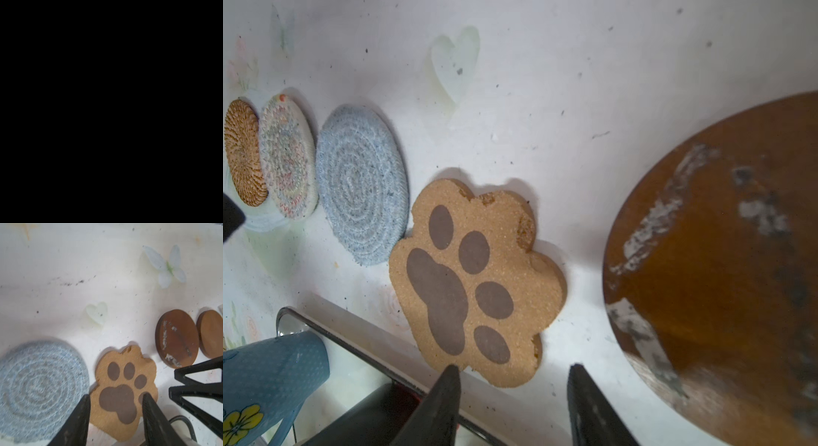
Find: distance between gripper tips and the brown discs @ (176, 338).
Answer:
around 185 mm
